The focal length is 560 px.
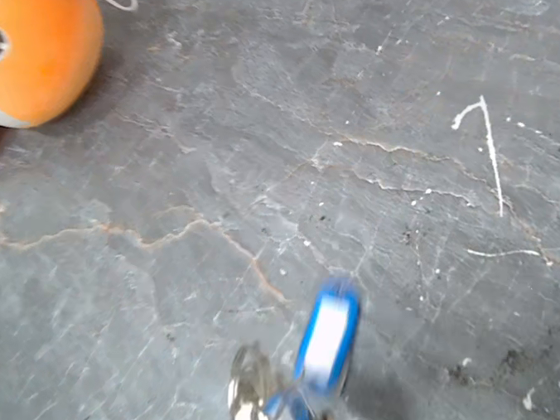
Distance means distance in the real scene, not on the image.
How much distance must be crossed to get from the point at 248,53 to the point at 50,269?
0.180 meters

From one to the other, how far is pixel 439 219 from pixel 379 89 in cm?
9.1

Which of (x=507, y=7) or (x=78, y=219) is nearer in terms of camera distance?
(x=507, y=7)

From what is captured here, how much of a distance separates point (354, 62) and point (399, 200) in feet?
0.328

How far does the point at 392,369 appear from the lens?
0.857 ft

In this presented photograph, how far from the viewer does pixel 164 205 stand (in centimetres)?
35.7

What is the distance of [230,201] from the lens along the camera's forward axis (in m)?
0.338

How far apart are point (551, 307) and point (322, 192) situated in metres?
0.130

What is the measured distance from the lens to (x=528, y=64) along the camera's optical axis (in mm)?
297

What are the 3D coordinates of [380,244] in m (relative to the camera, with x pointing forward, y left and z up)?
(0.289, -0.053, -0.016)

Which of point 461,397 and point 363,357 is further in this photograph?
point 363,357

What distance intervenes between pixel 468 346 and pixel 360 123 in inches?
5.26

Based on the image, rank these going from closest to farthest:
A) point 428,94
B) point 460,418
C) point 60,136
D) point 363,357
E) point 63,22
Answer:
point 460,418 → point 363,357 → point 428,94 → point 63,22 → point 60,136

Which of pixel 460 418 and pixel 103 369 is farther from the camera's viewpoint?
pixel 103 369

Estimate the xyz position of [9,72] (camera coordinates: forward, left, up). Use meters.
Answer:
(0.370, 0.170, 0.085)

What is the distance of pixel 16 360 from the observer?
350 mm

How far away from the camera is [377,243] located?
290 mm

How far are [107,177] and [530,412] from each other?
0.931 ft

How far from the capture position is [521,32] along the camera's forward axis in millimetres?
307

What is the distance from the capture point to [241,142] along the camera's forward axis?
1.162 feet

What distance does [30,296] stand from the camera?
368 mm

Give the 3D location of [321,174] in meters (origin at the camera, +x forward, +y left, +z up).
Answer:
(0.321, -0.025, 0.021)

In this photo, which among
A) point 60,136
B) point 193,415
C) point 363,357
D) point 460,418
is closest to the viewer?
point 460,418
